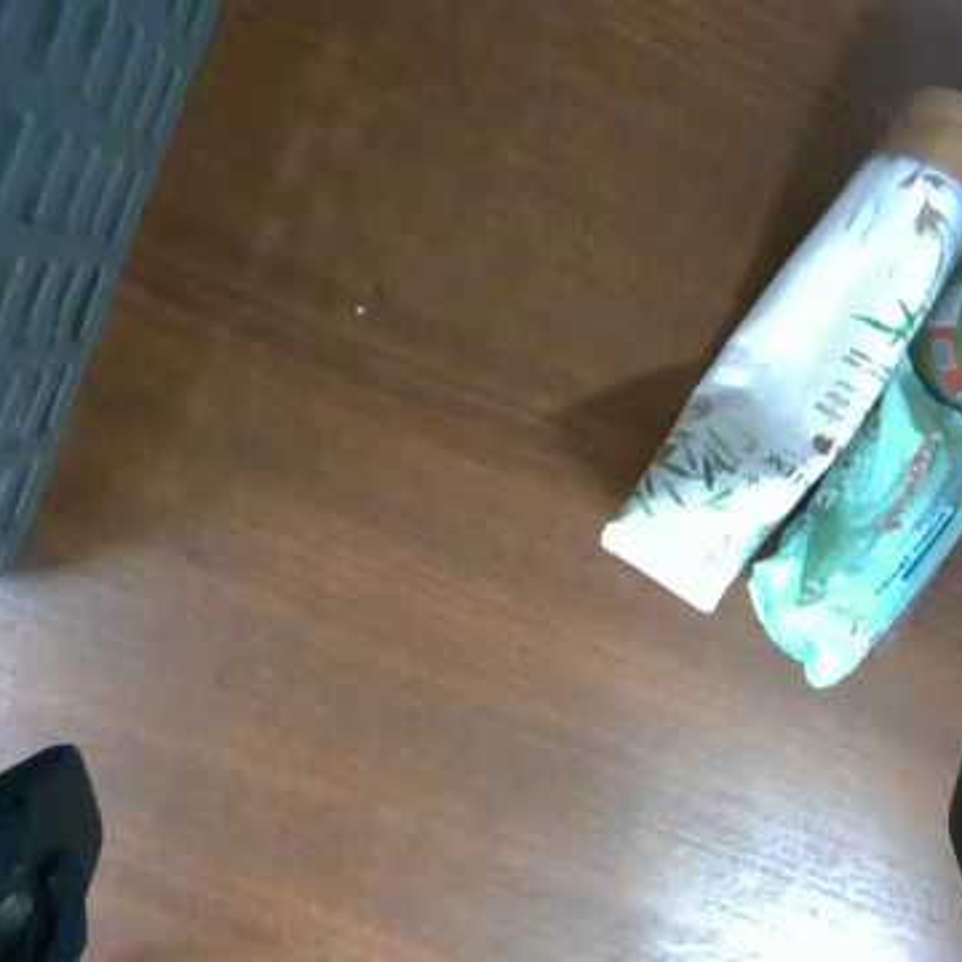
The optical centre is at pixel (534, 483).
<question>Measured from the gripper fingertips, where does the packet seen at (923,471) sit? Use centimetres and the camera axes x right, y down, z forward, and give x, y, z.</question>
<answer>(14.8, -3.8, 22.9)</answer>
